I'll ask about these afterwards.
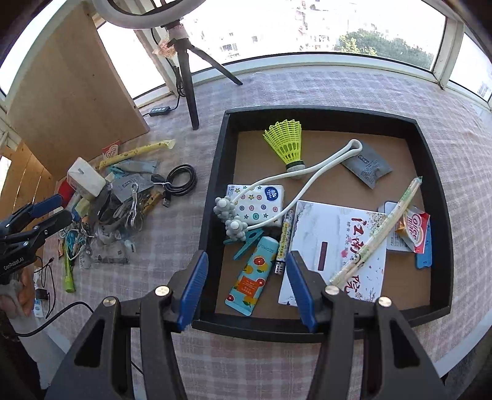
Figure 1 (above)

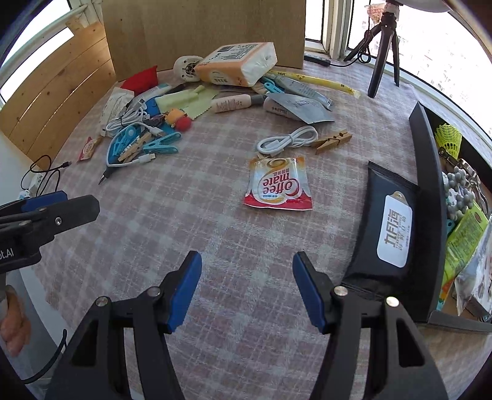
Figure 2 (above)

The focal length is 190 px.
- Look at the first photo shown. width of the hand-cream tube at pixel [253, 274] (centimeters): 3.2
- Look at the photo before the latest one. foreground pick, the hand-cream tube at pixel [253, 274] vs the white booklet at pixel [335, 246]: white booklet
